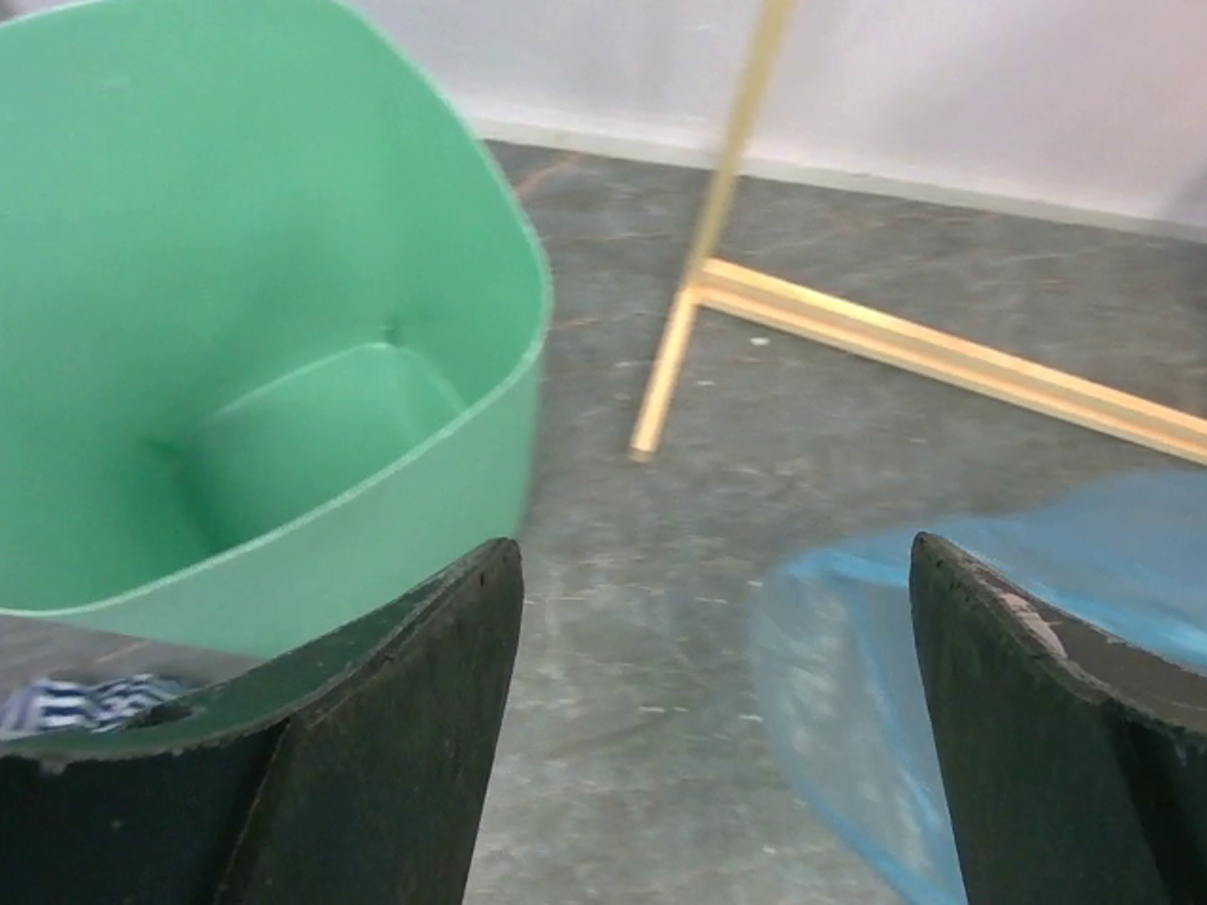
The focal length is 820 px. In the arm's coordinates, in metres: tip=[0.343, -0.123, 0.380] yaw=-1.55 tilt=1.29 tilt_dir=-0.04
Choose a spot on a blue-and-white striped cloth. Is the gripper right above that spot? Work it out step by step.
Blue-and-white striped cloth: at (53, 706)
Spot straight below the gripper: (596, 728)
Error right in the picture ≈ -0.276 m
Error up in the picture ≈ 0.006 m
Picture right, in the arm's axes = (cos(yaw), sin(yaw)) = (cos(-1.55), sin(-1.55)) = (0.021, -1.000)
Picture up, in the arm's axes = (-sin(yaw), cos(yaw)) = (1.000, 0.021)
Move = error right · picture right + error up · picture up = -0.276 · (0.021, -1.000) + 0.006 · (1.000, 0.021) = (0.000, 0.276) m
Target = tip + move = (0.343, -0.123) + (0.000, 0.276) = (0.343, 0.153) m
Length of the move = √(0.000² + 0.276²) = 0.276 m
Lined up (within 0.02 m)? 0.276 ≥ 0.02, so no
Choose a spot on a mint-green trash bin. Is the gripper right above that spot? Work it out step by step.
Mint-green trash bin: at (231, 283)
Spot straight below the gripper: (596, 728)
Error right in the picture ≈ -0.209 m
Error up in the picture ≈ 0.211 m
Picture right, in the arm's axes = (cos(yaw), sin(yaw)) = (cos(-1.55), sin(-1.55)) = (0.021, -1.000)
Picture up, in the arm's axes = (-sin(yaw), cos(yaw)) = (1.000, 0.021)
Move = error right · picture right + error up · picture up = -0.209 · (0.021, -1.000) + 0.211 · (1.000, 0.021) = (0.207, 0.213) m
Target = tip + move = (0.343, -0.123) + (0.207, 0.213) = (0.550, 0.090) m
Length of the move = √(0.207² + 0.213²) = 0.297 m
Lined up (within 0.02 m)? 0.297 ≥ 0.02, so no
